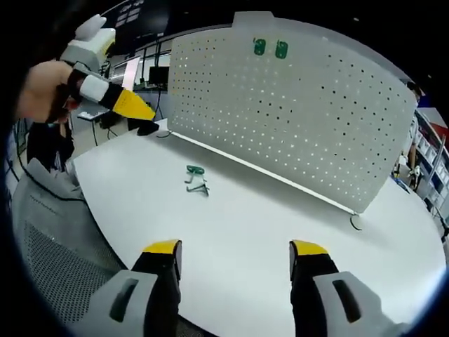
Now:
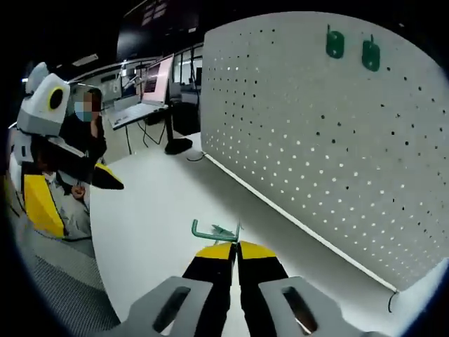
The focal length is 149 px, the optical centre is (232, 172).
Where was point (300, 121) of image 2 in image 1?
[239, 94]
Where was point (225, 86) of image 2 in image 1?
[188, 78]
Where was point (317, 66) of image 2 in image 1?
[248, 61]
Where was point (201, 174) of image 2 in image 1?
[171, 145]
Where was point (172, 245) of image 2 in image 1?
[160, 187]
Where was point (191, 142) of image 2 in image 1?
[157, 125]
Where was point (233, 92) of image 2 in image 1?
[194, 81]
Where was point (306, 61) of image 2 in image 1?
[242, 59]
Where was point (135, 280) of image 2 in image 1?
[135, 219]
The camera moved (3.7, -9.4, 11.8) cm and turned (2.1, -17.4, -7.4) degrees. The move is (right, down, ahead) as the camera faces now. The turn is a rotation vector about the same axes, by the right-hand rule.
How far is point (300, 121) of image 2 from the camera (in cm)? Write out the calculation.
In image 1: (239, 94)
Lens distortion: too large to triangulate
Depth ≈ 19.6 cm
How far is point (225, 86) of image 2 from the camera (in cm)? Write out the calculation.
In image 1: (188, 78)
Lens distortion: too large to triangulate
Depth ≈ 28.4 cm
